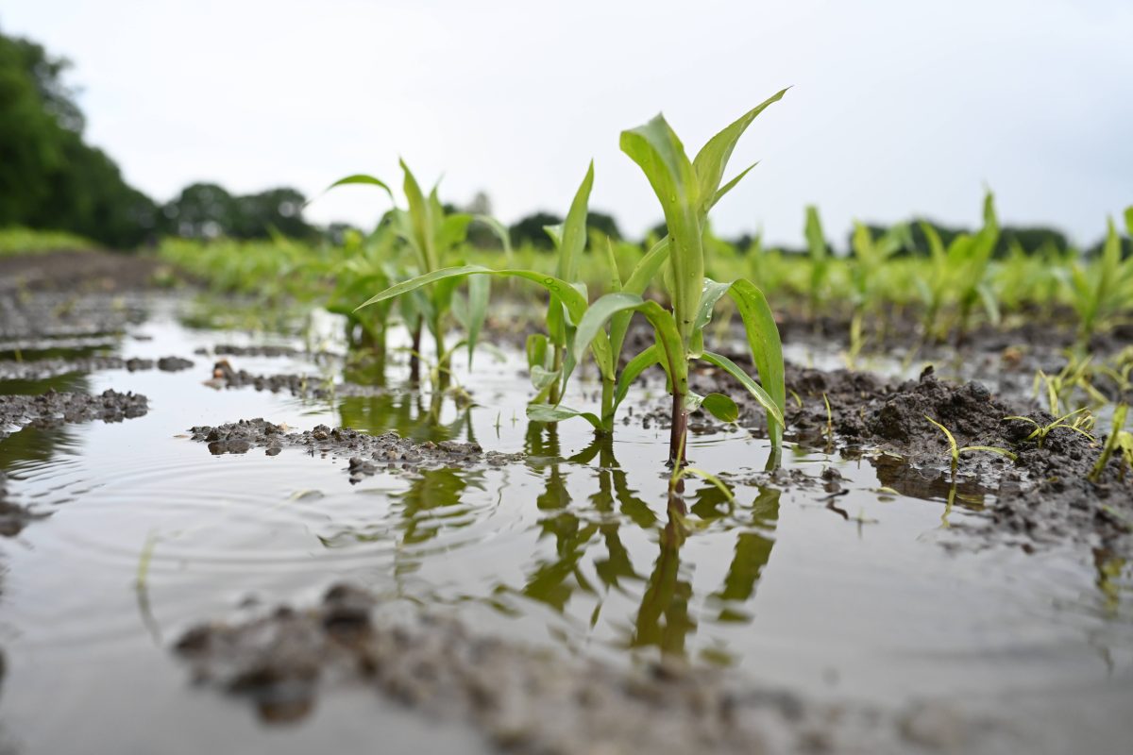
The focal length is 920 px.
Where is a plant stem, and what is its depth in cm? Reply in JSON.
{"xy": [678, 430], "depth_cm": 63.2}
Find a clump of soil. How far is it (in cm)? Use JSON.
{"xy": [346, 446], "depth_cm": 66.7}
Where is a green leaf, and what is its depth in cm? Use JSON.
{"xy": [540, 278], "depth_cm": 62.3}
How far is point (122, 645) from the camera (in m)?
0.39
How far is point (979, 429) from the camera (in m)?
0.72
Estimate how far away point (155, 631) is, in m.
0.40
